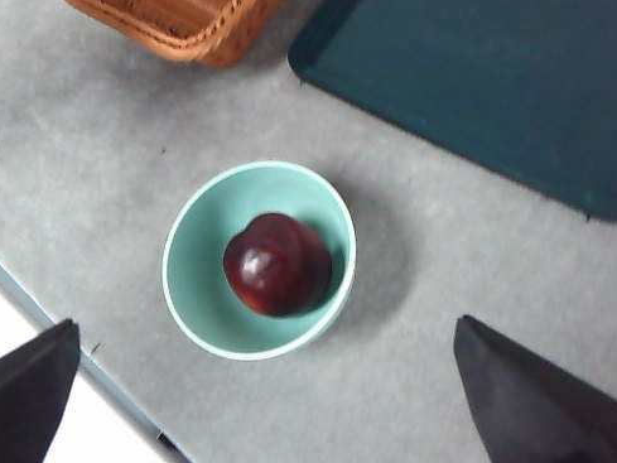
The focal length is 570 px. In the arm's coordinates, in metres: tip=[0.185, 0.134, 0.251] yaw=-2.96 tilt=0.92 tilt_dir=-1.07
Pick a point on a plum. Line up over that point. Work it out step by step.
Plum: pixel (273, 264)
Going straight down, the gripper lands at: (423, 438)
Gap right in the picture ≈ -0.063 m
Gap up in the picture ≈ 0.086 m
Picture right, in the arm's axes = (cos(yaw), sin(yaw)) = (cos(-2.96), sin(-2.96)) = (-0.984, -0.181)
Picture up, in the arm's axes = (-sin(yaw), cos(yaw)) = (0.181, -0.984)
Move = gap right · picture right + gap up · picture up = -0.063 · (-0.984, -0.181) + 0.086 · (0.181, -0.984) = (0.078, -0.073) m
New position = tip + move = (0.185, 0.134) + (0.078, -0.073) = (0.263, 0.061) m
Length of the move = √(0.078² + (-0.073)²) = 0.107 m
Lined up before the move (within 0.02 m)? 0.107 ≥ 0.02, so no
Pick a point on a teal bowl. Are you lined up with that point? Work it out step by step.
Teal bowl: pixel (188, 278)
Going straight down, the gripper lands at: (423, 438)
Gap right in the picture ≈ -0.132 m
Gap up in the picture ≈ 0.095 m
Picture right, in the arm's axes = (cos(yaw), sin(yaw)) = (cos(-2.96), sin(-2.96)) = (-0.984, -0.181)
Picture up, in the arm's axes = (-sin(yaw), cos(yaw)) = (0.181, -0.984)
Move = gap right · picture right + gap up · picture up = -0.132 · (-0.984, -0.181) + 0.095 · (0.181, -0.984) = (0.147, -0.070) m
New position = tip + move = (0.185, 0.134) + (0.147, -0.070) = (0.332, 0.064) m
Length of the move = √(0.147² + (-0.070)²) = 0.163 m
Lined up (within 0.02 m)? 0.163 ≥ 0.02, so no
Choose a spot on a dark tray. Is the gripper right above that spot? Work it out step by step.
Dark tray: pixel (485, 49)
Going straight down, the gripper lands at: (423, 438)
Gap right in the picture ≈ 0.071 m
Gap up in the picture ≈ 0.241 m
Picture right, in the arm's axes = (cos(yaw), sin(yaw)) = (cos(-2.96), sin(-2.96)) = (-0.984, -0.181)
Picture up, in the arm's axes = (-sin(yaw), cos(yaw)) = (0.181, -0.984)
Move = gap right · picture right + gap up · picture up = 0.071 · (-0.984, -0.181) + 0.241 · (0.181, -0.984) = (-0.026, -0.250) m
New position = tip + move = (0.185, 0.134) + (-0.026, -0.250) = (0.159, -0.116) m
Length of the move = √((-0.026)² + (-0.250)²) = 0.251 m
Lined up (within 0.02 m)? 0.251 ≥ 0.02, so no
